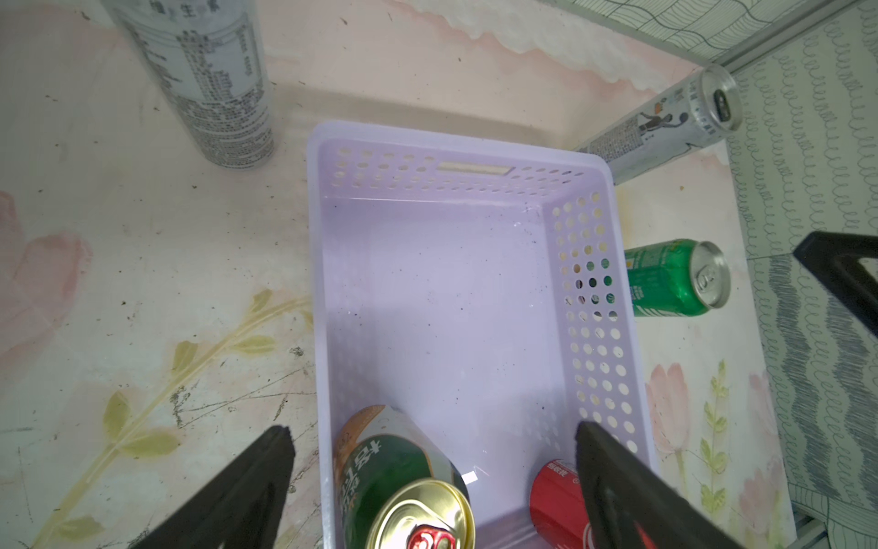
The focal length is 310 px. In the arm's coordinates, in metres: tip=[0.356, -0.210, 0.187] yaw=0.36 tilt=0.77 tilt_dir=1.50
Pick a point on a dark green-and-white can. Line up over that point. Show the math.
Dark green-and-white can: pixel (393, 475)
Going straight down, the gripper lands at: (355, 378)
Gap right in the picture ~ 0.006 m
Gap up in the picture ~ -0.031 m
Picture right, in the arm's axes = (cos(yaw), sin(yaw)) = (cos(0.36), sin(0.36)) = (0.936, 0.352)
Picture up, in the arm's axes = (-sin(yaw), cos(yaw)) = (-0.352, 0.936)
Move = gap right * picture right + gap up * picture up = 0.006 * (0.936, 0.352) + (-0.031) * (-0.352, 0.936) = (0.017, -0.027) m
New position = tip + move = (0.356, -0.210) + (0.017, -0.027) = (0.373, -0.237) m
Length of the move = sqrt(0.017**2 + (-0.027)**2) = 0.032 m
Lined up to begin with (within 0.02 m)? 0.032 >= 0.02, so no
